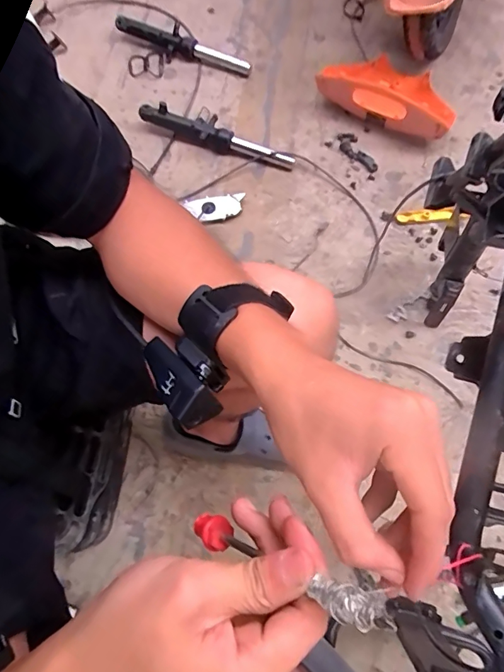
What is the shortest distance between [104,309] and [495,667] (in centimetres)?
35.2

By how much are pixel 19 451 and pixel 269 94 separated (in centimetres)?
94.1

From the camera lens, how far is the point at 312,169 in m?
0.94

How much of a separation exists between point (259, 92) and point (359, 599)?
42.62 inches

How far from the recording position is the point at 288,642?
18.9cm

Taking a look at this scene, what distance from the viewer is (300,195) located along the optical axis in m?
0.94

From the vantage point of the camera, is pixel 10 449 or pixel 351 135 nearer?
pixel 10 449

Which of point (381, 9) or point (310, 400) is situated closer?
point (310, 400)

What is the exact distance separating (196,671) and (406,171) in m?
0.98

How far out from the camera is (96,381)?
42.1 centimetres

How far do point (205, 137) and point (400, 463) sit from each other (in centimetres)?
89.0

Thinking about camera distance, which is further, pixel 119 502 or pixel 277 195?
pixel 277 195

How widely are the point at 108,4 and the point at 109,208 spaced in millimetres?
1112

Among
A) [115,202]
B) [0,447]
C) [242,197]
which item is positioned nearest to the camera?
[115,202]

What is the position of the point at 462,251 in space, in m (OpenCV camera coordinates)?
(0.329, -0.132, 0.693)

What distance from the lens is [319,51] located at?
1.07 metres

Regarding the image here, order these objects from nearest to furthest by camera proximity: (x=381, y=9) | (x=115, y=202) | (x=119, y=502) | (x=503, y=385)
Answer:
(x=503, y=385) → (x=115, y=202) → (x=119, y=502) → (x=381, y=9)

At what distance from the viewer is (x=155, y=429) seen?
2.480 feet

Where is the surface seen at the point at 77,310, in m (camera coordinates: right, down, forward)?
(-0.151, -0.022, 0.383)

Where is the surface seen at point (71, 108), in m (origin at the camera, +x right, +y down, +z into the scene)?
(-0.125, -0.157, 0.307)

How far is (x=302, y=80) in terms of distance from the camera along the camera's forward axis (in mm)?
1020

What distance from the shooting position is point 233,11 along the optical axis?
1121 millimetres

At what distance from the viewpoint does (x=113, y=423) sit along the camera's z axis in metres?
0.66
